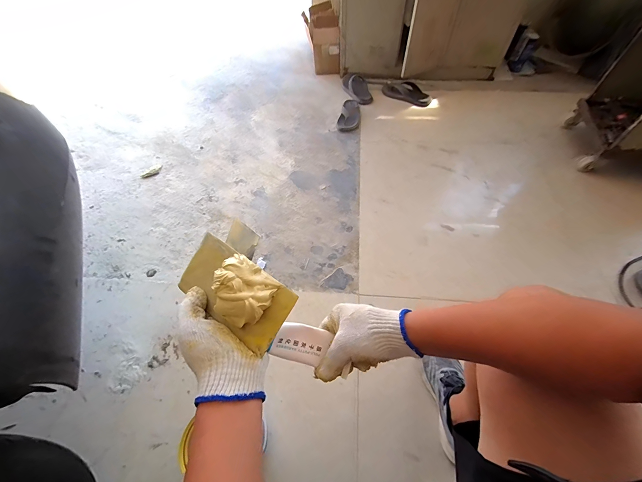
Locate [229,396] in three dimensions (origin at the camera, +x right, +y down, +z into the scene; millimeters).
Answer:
(-93, 159, 286)

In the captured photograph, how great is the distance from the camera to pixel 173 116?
5.157 ft

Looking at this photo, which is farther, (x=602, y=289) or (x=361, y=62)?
(x=361, y=62)

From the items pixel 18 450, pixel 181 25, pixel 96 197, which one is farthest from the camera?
pixel 181 25

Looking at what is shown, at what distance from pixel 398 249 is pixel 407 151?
54.7cm

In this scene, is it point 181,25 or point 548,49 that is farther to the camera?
point 181,25

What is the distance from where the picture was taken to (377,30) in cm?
146.5

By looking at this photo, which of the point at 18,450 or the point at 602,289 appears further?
the point at 602,289

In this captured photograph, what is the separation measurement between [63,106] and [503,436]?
8.377 ft

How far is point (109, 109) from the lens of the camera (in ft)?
5.37

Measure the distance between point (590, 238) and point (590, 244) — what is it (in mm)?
29

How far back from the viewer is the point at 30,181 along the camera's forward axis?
51.8 cm

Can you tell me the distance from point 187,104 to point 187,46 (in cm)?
70.7

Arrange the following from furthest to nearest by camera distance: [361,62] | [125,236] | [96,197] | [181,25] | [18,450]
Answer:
[181,25], [361,62], [96,197], [125,236], [18,450]

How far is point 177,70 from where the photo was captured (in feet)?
6.61

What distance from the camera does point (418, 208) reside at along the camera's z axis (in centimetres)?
116.7

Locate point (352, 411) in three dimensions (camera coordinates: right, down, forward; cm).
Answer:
(8.4, 45.1, 74.5)

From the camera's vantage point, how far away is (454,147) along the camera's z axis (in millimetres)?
1429

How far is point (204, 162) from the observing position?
1.32 metres

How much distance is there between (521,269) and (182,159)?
1523 millimetres

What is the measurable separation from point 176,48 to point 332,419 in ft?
8.05

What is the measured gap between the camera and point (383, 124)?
145.0 cm

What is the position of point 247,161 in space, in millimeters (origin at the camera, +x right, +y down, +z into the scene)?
(-349, -375, 1330)
